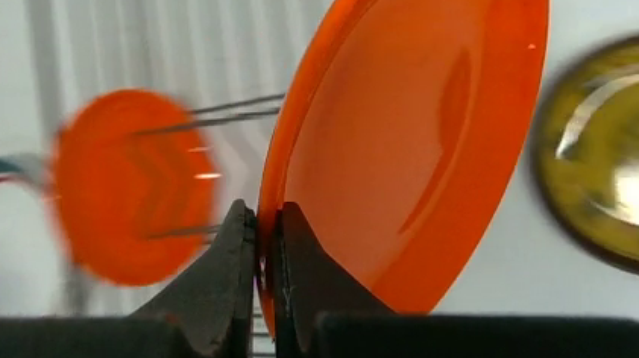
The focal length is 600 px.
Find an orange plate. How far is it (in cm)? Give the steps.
Position in the image: (132, 184)
Edge pixels: (105, 96), (165, 276)
Size in the image = √((165 − 105)² + (276 − 96)²) = 190 px
True size ≈ 14.2 cm
Distance = focal length × true size ÷ size in the image = 600 × 14.2 ÷ 190 = 44.8 cm
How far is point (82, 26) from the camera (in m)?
0.588
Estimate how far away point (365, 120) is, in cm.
18.1
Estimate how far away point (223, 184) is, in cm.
51.0
